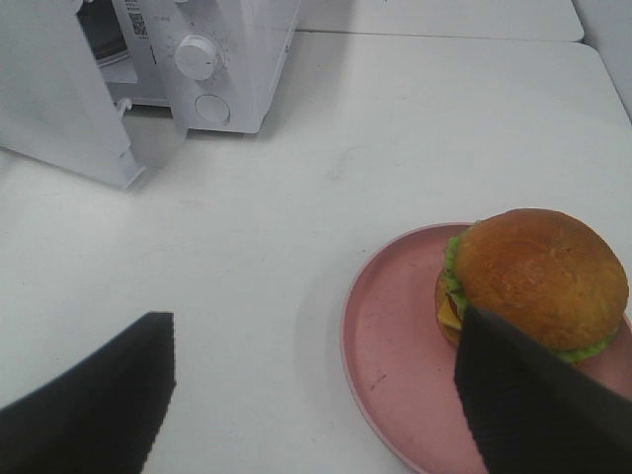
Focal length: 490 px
**Question:** how much distance between gripper fingers and the pink plate near 395,365
Roughly is fine. Answer in a sentence.
**Answer:** I estimate 27 cm.

**Question:** How far to the left or right of where the gripper is pointing is the burger near 538,276? Roughly is fine. Answer in a sentence.
**Answer:** It comes to 14 cm to the right.

**Question:** Along the gripper's axis, how far is the burger near 538,276 ahead of the jaws? Roughly is fine. Tell me briefly.
**Answer:** 17 cm from the fingertips.

